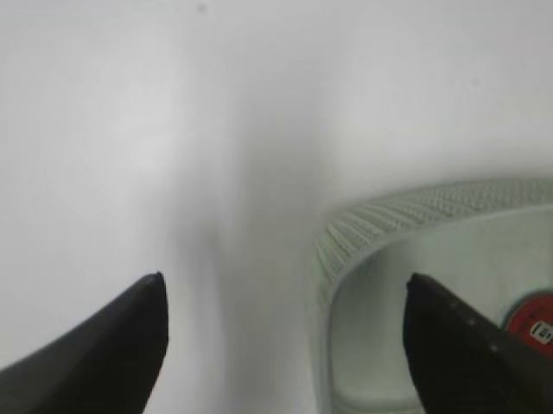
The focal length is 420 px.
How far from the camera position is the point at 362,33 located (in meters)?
0.224

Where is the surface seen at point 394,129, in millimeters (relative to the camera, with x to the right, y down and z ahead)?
(64, -36, 237)

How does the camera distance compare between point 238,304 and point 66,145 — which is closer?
point 66,145

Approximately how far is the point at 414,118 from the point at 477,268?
0.095m

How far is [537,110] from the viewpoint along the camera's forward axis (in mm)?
246

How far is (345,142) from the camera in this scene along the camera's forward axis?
0.768ft

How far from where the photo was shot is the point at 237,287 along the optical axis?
0.242 metres

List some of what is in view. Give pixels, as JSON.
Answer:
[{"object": "cola", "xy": [537, 321]}]

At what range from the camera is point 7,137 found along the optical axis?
8.30 inches

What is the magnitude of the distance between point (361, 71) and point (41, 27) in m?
0.160

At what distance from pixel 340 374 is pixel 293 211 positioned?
0.104 metres

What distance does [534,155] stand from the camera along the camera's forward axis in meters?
0.251

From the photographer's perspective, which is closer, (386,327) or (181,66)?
(181,66)

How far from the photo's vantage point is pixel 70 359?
76 millimetres

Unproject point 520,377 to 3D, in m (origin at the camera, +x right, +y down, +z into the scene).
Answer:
(0.040, 0.030, 0.071)

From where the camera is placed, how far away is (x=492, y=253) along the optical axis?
0.248 meters

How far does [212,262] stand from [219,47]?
4.52 inches
